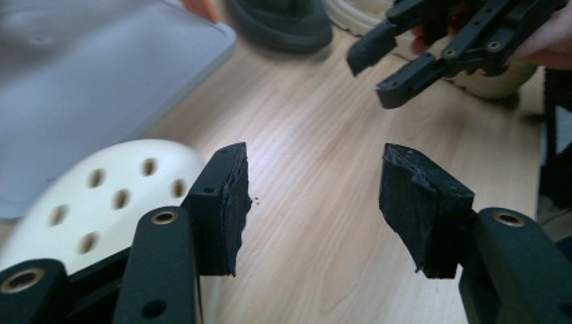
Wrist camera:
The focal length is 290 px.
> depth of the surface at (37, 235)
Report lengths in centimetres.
12.4 centimetres.
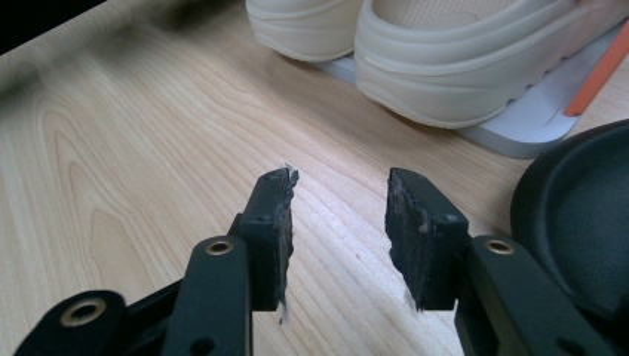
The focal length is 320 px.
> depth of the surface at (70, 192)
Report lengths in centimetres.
21.9 centimetres.
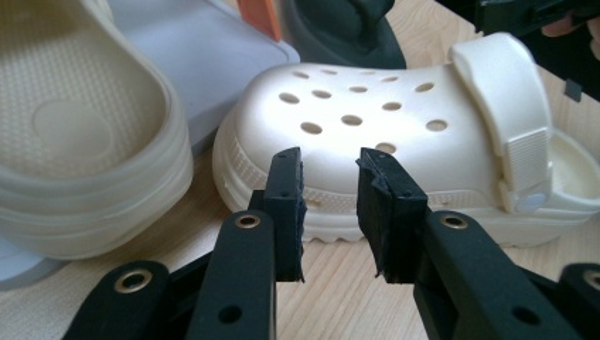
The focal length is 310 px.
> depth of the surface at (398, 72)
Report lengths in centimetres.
17.3 centimetres.
